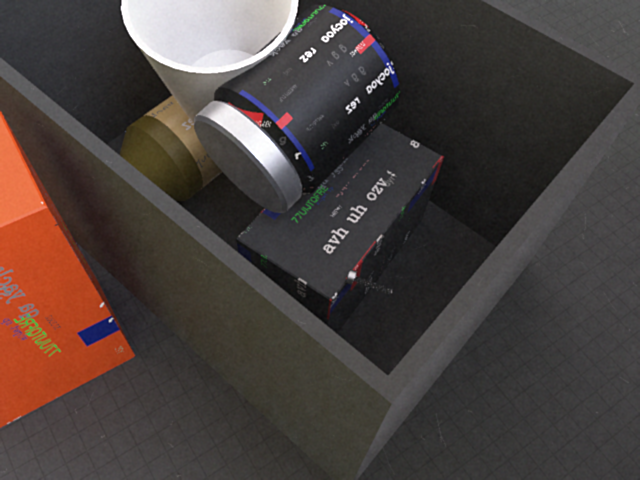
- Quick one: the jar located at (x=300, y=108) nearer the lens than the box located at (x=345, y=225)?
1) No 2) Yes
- 2) Yes
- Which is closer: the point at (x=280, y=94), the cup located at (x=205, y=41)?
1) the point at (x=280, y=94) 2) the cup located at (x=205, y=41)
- 1) the point at (x=280, y=94)
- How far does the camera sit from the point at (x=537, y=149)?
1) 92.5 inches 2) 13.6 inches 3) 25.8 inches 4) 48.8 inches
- 2) 13.6 inches
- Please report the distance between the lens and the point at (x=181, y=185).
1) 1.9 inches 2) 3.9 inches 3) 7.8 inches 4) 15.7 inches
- 4) 15.7 inches
